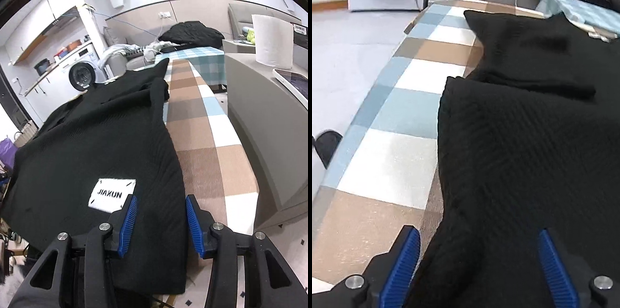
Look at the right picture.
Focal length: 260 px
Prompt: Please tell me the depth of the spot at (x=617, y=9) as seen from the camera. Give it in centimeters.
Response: 148.5 cm

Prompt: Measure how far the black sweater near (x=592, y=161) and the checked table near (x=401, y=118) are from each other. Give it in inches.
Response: 7.5 in

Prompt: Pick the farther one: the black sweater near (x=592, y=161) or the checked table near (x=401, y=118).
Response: the checked table

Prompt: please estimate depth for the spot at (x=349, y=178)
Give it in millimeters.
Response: 205 mm

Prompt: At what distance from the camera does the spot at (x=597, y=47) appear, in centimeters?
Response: 46.5 cm

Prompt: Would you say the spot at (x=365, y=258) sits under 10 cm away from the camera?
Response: no

